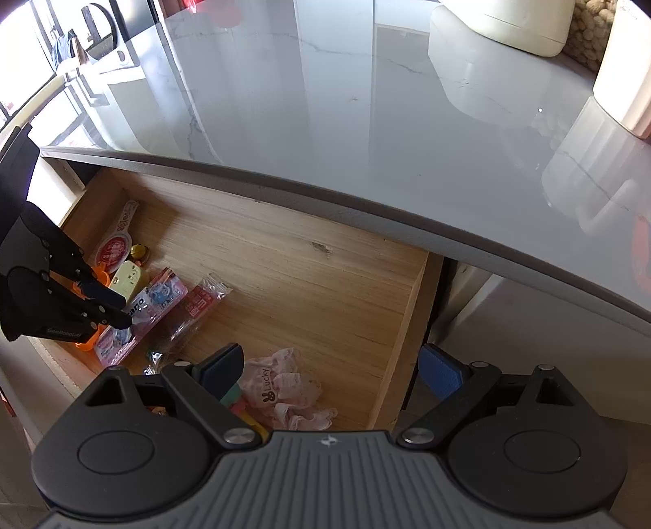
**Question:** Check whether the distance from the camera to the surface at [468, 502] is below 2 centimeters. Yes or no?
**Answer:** no

